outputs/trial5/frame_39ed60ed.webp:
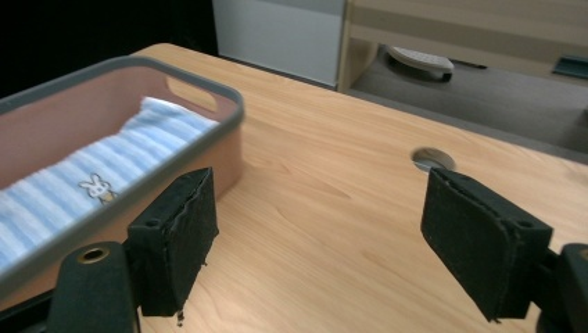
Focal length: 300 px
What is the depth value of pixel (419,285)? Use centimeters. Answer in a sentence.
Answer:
Pixel (419,285) sits about 24.2 cm away.
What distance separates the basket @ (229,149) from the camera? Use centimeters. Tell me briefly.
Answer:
Around 27.8 cm.
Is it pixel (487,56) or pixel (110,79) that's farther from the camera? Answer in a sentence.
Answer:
I think pixel (487,56).
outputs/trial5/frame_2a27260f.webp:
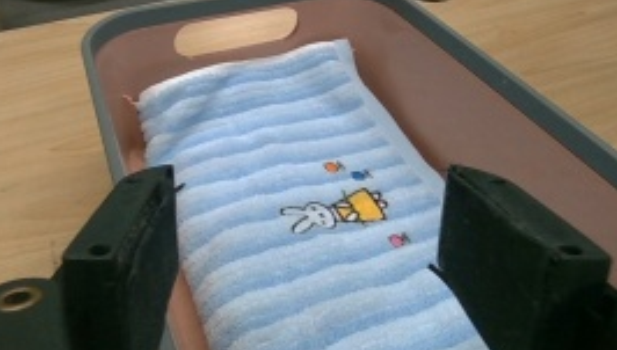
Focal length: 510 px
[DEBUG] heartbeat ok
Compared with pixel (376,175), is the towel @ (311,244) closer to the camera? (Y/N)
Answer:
Y
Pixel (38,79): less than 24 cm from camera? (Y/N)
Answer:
N
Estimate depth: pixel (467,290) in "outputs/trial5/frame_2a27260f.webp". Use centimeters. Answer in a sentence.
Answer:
The camera is 9.4 cm from pixel (467,290) in "outputs/trial5/frame_2a27260f.webp".
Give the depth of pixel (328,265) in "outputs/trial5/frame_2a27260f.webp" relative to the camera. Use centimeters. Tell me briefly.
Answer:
About 24.7 cm.
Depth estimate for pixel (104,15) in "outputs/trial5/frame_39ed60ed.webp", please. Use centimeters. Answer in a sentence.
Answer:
The camera is 119.9 cm from pixel (104,15) in "outputs/trial5/frame_39ed60ed.webp".
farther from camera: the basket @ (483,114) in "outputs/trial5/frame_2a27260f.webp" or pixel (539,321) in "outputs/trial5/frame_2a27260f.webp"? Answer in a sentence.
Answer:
I'd go with the basket @ (483,114) in "outputs/trial5/frame_2a27260f.webp".
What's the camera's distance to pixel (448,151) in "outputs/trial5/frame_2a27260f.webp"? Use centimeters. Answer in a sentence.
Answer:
The camera is 30.3 cm from pixel (448,151) in "outputs/trial5/frame_2a27260f.webp".
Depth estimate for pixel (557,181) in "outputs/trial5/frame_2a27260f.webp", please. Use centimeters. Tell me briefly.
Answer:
24.1 cm or so.
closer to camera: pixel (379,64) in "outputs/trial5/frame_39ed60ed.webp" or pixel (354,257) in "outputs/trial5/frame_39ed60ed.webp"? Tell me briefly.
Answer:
Pixel (354,257) in "outputs/trial5/frame_39ed60ed.webp", I think.
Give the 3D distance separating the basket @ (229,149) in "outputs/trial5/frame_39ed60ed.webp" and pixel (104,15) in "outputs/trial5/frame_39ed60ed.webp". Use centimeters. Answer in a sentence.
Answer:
I'd say 129.6 cm.
